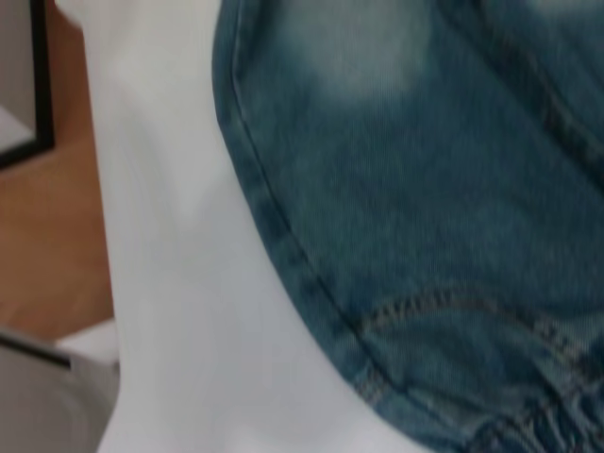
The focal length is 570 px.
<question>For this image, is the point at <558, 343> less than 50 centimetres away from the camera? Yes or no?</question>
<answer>yes</answer>
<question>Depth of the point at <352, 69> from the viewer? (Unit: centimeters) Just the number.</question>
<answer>39.1</answer>
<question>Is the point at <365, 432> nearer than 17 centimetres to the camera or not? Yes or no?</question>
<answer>no</answer>
